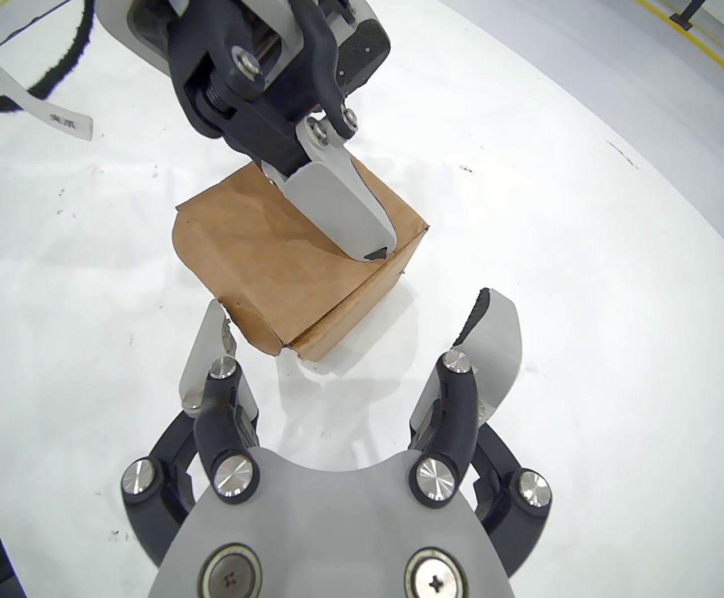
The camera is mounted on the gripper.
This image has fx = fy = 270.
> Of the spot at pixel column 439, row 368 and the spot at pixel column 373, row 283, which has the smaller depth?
The spot at pixel column 439, row 368
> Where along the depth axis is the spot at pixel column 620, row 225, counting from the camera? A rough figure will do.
Approx. 20 cm
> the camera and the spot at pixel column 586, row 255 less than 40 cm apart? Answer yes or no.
Yes
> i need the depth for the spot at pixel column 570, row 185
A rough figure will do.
Approx. 21 cm
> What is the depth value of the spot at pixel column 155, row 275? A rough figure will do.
Approx. 20 cm
